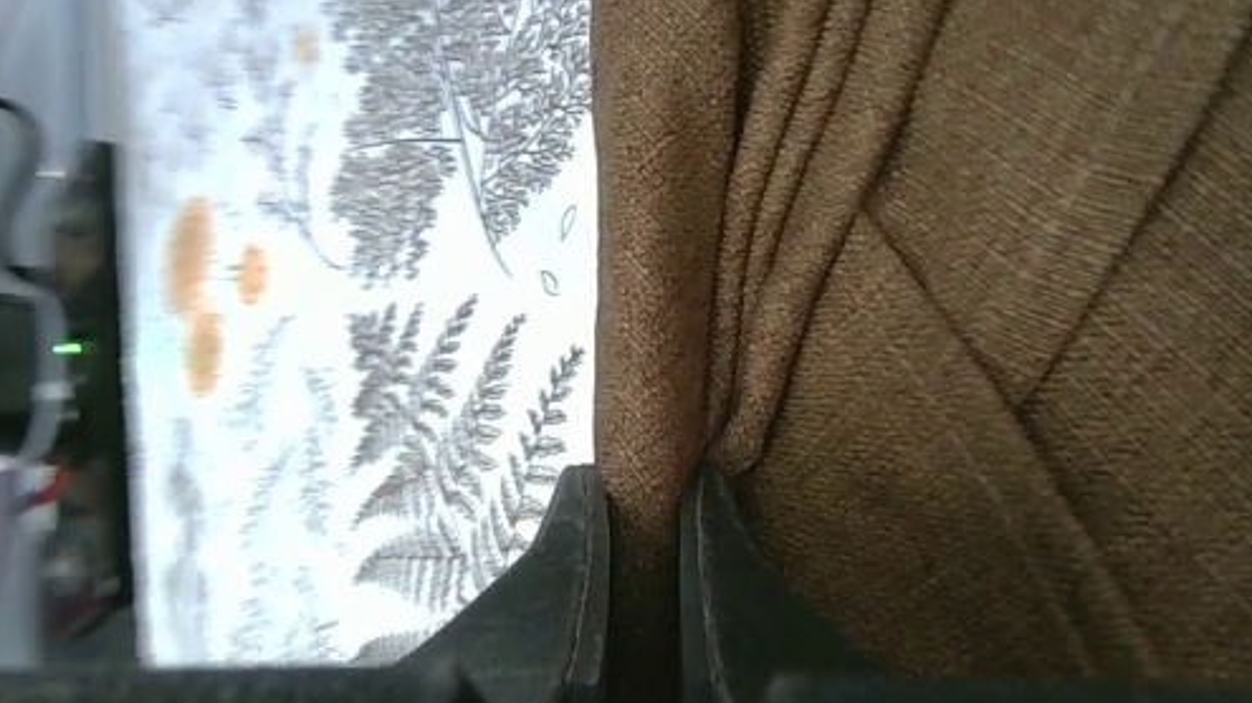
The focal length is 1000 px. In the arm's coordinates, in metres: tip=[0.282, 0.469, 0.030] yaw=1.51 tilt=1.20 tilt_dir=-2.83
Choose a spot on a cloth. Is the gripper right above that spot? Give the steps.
Cloth: pixel (1035, 87)
Going straight down, the gripper lands at: (712, 496)
Error right in the image ≈ 0.058 m
Error up in the image ≈ 0.049 m
Image right, in the arm's axes = (cos(yaw), sin(yaw)) = (cos(1.51), sin(1.51)) = (0.061, 0.998)
Image up, in the arm's axes = (-sin(yaw), cos(yaw)) = (-0.998, 0.061)
Move = error right × image right + error up × image up = 0.058 × (0.061, 0.998) + 0.049 × (-0.998, 0.061) = (-0.045, 0.061) m
New position = tip + move = (0.282, 0.469) + (-0.045, 0.061) = (0.237, 0.530) m
Length of the move = √((-0.045)² + 0.061²) = 0.076 m
Lined up (within 0.02 m)? 0.076 ≥ 0.02, so no
